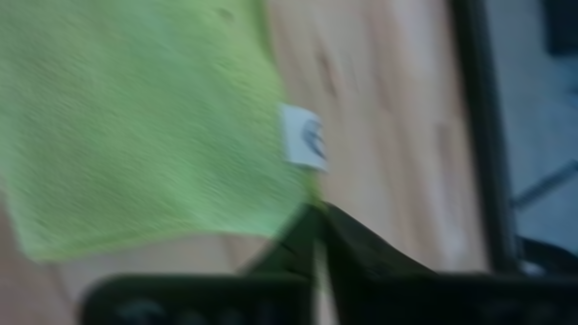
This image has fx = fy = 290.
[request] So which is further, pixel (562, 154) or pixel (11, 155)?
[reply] pixel (562, 154)
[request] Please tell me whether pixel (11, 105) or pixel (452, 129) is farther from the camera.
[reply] pixel (452, 129)
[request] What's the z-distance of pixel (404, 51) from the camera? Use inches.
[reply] ~9.3 in
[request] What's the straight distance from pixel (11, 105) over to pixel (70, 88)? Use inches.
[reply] ~0.9 in
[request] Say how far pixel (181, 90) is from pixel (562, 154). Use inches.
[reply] ~111.9 in
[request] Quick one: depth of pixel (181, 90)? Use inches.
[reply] ~5.9 in
